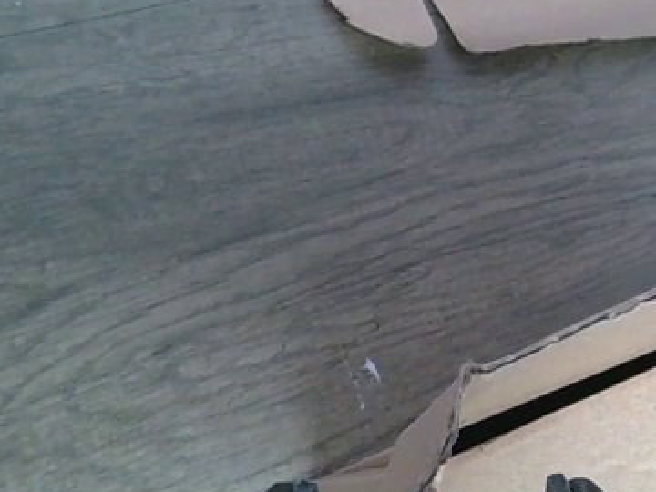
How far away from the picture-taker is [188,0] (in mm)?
391

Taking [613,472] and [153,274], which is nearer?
[613,472]

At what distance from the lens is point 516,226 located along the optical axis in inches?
14.46

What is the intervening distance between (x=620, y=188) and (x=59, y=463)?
1.010ft

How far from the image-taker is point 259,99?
14.78 inches

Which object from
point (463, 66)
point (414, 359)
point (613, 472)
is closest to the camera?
point (613, 472)

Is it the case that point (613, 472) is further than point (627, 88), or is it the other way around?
point (627, 88)

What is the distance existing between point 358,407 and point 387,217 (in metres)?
0.096

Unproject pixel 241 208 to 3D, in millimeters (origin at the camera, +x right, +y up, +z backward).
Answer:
(-41, 18, -354)

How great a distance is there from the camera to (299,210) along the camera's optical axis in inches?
14.04

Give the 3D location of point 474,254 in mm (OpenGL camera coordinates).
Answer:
(75, -4, -359)

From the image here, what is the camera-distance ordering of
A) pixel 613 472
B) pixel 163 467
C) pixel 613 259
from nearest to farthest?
1. pixel 613 472
2. pixel 163 467
3. pixel 613 259

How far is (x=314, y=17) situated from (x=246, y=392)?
20.5 cm

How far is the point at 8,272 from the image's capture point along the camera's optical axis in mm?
332

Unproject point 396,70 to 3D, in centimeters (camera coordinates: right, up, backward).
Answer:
(3.8, 9.6, -39.2)

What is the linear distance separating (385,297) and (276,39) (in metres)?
0.152

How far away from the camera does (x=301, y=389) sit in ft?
1.073

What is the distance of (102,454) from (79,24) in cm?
21.1

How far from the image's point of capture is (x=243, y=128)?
0.369 metres

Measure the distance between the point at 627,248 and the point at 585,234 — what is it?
2.5 centimetres

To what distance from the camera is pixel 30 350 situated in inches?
12.63

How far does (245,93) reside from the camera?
0.376 m

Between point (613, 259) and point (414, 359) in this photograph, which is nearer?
point (414, 359)
